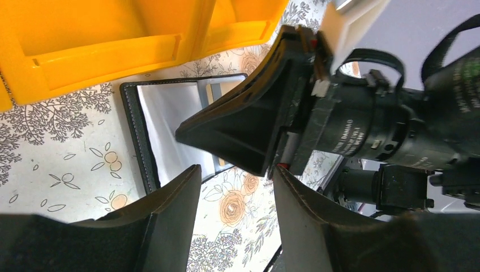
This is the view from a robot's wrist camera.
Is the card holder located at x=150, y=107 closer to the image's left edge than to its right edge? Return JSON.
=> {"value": "yes"}
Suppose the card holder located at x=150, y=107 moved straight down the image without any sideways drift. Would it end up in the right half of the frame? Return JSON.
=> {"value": "no"}
